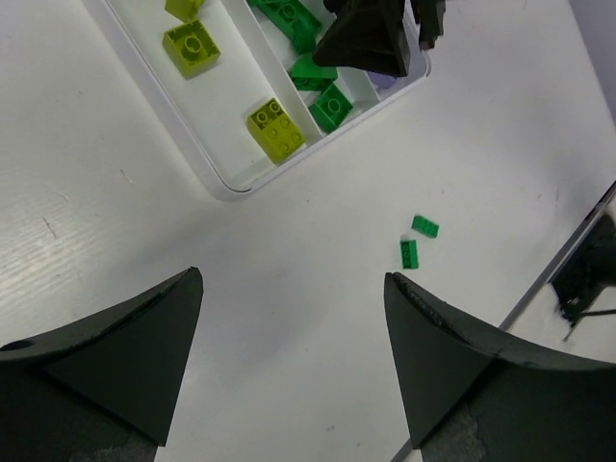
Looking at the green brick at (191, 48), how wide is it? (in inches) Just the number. 1.4
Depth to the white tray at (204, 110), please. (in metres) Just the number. 0.322
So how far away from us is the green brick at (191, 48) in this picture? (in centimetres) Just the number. 31.0
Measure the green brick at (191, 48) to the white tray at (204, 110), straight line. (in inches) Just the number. 2.0
